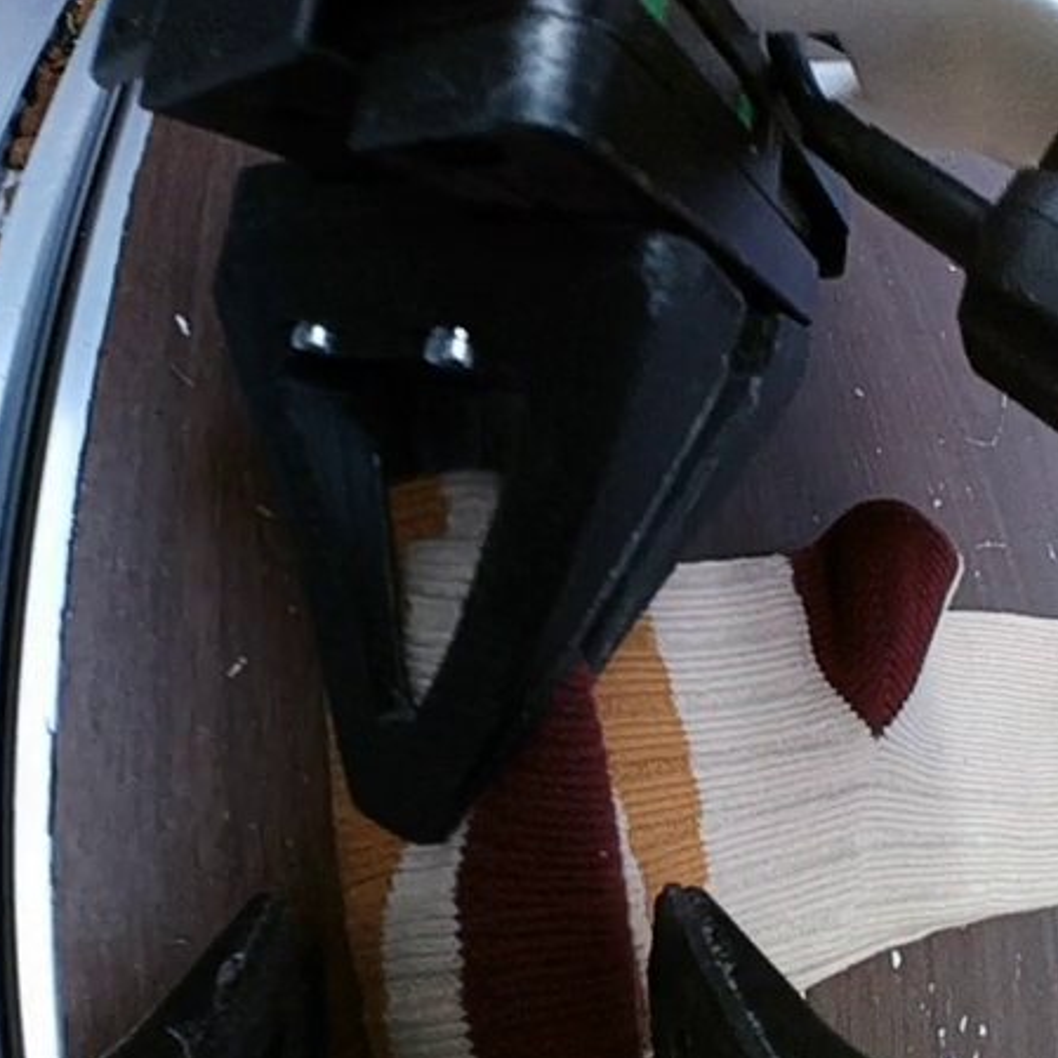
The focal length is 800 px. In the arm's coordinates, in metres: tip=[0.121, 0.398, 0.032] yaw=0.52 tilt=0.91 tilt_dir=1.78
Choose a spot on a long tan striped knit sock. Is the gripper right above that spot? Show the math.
Long tan striped knit sock: at (875, 766)
Spot straight below the gripper: (478, 933)
Error right in the image ≈ 0.091 m
Error up in the image ≈ 0.022 m
Image right, in the arm's axes = (cos(yaw), sin(yaw)) = (cos(0.52), sin(0.52)) = (0.868, 0.497)
Image up, in the arm's axes = (-sin(yaw), cos(yaw)) = (-0.497, 0.868)
Move = error right × image right + error up × image up = 0.091 × (0.868, 0.497) + 0.022 × (-0.497, 0.868) = (0.068, 0.064) m
New position = tip + move = (0.121, 0.398) + (0.068, 0.064) = (0.189, 0.462) m
Distance to move = √(0.068² + 0.064²) = 0.093 m
Lined up (within 0.02 m)? 0.093 ≥ 0.02, so no
